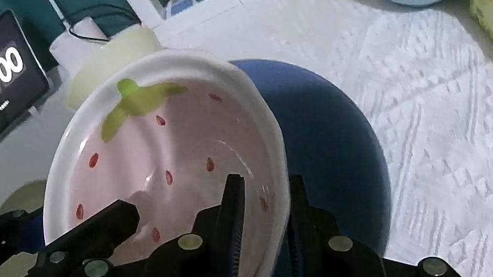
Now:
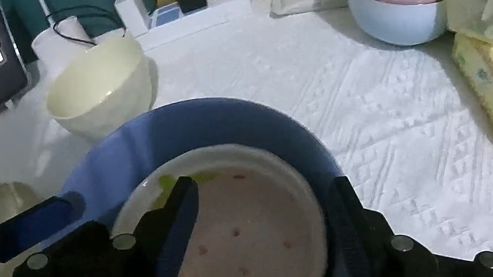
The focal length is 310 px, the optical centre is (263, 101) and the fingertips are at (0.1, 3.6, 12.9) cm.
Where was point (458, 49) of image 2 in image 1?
[475, 3]
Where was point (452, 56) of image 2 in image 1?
[470, 11]
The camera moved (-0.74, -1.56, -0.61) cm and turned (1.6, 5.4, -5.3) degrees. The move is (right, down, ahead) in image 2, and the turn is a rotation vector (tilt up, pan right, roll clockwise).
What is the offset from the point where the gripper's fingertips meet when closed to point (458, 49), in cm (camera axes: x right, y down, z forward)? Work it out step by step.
Same point in image 1: (475, 3)
Lens distortion: too large to triangulate
Depth by eye ≈ 24.0 cm
Right of the camera ≈ 17.9 cm
Down from the camera ≈ -4.7 cm
From the fingertips = (right, down, depth) − fingertips = (17.9, -4.7, 24.0) − (0.1, 3.6, 12.9) = (17.8, -8.3, 11.1) cm
Between the fingers? no
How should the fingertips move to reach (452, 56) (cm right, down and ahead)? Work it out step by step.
Same point in image 1: (470, 11)
Lens distortion: too large to triangulate
Depth by eye ≈ 25.8 cm
Right of the camera ≈ 18.3 cm
Down from the camera ≈ -4.3 cm
From the fingertips = (right, down, depth) − fingertips = (18.3, -4.3, 25.8) − (0.1, 3.6, 12.9) = (18.2, -7.9, 12.9) cm
Between the fingers? no
